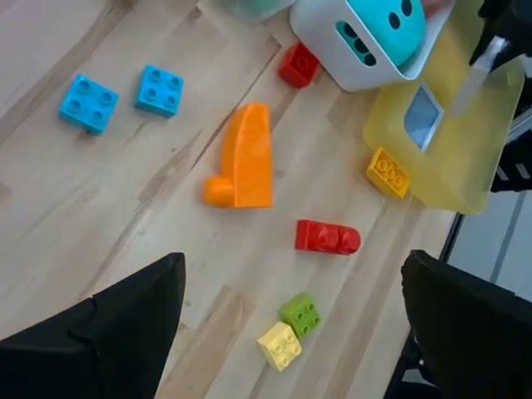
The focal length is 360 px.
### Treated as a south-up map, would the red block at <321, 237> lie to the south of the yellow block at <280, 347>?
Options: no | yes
yes

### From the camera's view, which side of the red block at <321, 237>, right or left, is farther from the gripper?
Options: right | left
right

